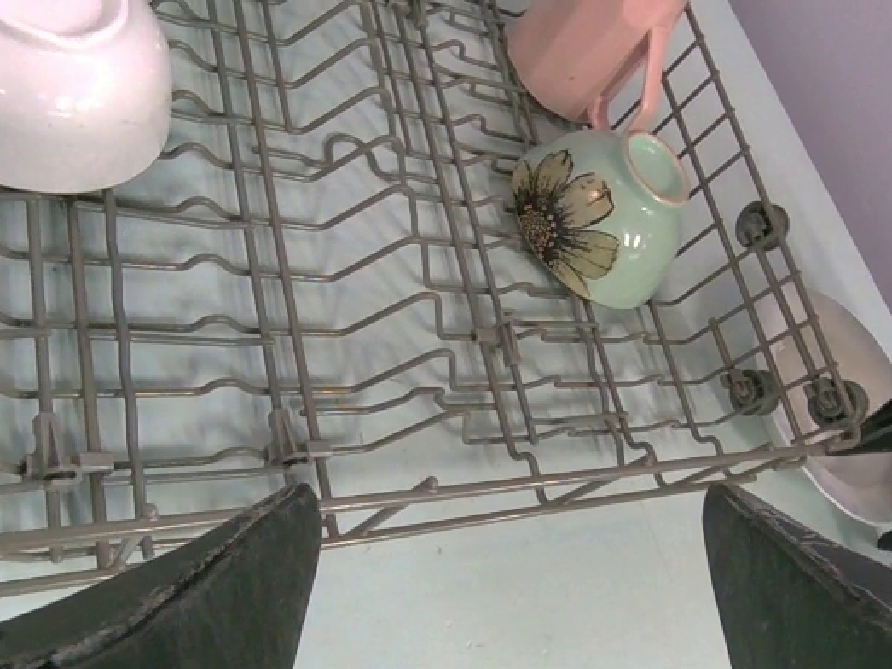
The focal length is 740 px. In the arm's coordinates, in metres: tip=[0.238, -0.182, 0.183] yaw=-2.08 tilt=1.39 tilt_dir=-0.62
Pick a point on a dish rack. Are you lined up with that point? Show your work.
Dish rack: at (87, 362)
Where the gripper would land, going straight down: (261, 633)
Offset right in the image: about -0.082 m
Offset up in the image: about 0.090 m
Image right, in the arm's axes = (cos(yaw), sin(yaw)) = (cos(-2.08), sin(-2.08)) = (-0.487, -0.873)
Image up, in the arm's axes = (-sin(yaw), cos(yaw)) = (0.873, -0.487)
Move = offset right * image right + offset up * image up = -0.082 * (-0.487, -0.873) + 0.090 * (0.873, -0.487) = (0.119, 0.028) m
Target = tip + move = (0.238, -0.182) + (0.119, 0.028) = (0.357, -0.154) m
Distance to move = sqrt(0.119^2 + 0.028^2) = 0.122 m
Lined up (within 0.02 m)? 0.122 >= 0.02, so no
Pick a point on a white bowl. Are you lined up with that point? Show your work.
White bowl: at (16, 86)
Where the gripper would land, going straight down: (261, 633)
Offset right in the image: about -0.127 m
Offset up in the image: about 0.164 m
Image right, in the arm's axes = (cos(yaw), sin(yaw)) = (cos(-2.08), sin(-2.08)) = (-0.487, -0.873)
Image up, in the arm's axes = (-sin(yaw), cos(yaw)) = (0.873, -0.487)
Move = offset right * image right + offset up * image up = -0.127 * (-0.487, -0.873) + 0.164 * (0.873, -0.487) = (0.205, 0.031) m
Target = tip + move = (0.238, -0.182) + (0.205, 0.031) = (0.443, -0.151) m
Distance to move = sqrt(0.205^2 + 0.031^2) = 0.207 m
Lined up (within 0.02 m)? 0.207 >= 0.02, so no
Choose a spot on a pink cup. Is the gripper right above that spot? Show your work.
Pink cup: at (579, 41)
Where the gripper would land, going straight down: (261, 633)
Offset right in the image: about 0.122 m
Offset up in the image: about 0.362 m
Image right, in the arm's axes = (cos(yaw), sin(yaw)) = (cos(-2.08), sin(-2.08)) = (-0.487, -0.873)
Image up, in the arm's axes = (-sin(yaw), cos(yaw)) = (0.873, -0.487)
Move = offset right * image right + offset up * image up = 0.122 * (-0.487, -0.873) + 0.362 * (0.873, -0.487) = (0.257, -0.283) m
Target = tip + move = (0.238, -0.182) + (0.257, -0.283) = (0.495, -0.465) m
Distance to move = sqrt(0.257^2 + (-0.283)^2) = 0.382 m
Lined up (within 0.02 m)? 0.382 >= 0.02, so no
